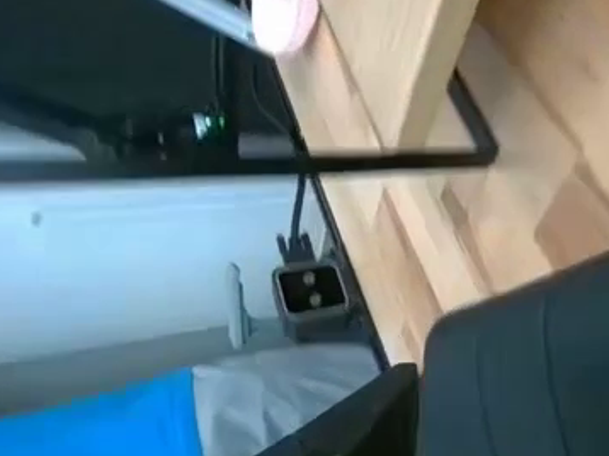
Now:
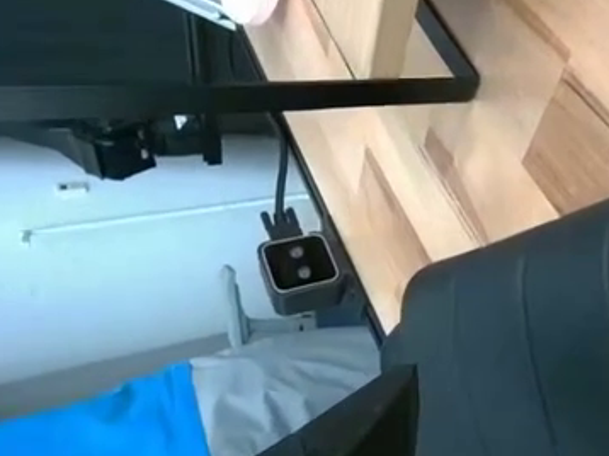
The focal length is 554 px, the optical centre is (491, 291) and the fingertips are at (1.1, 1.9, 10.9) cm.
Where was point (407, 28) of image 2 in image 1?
[437, 101]
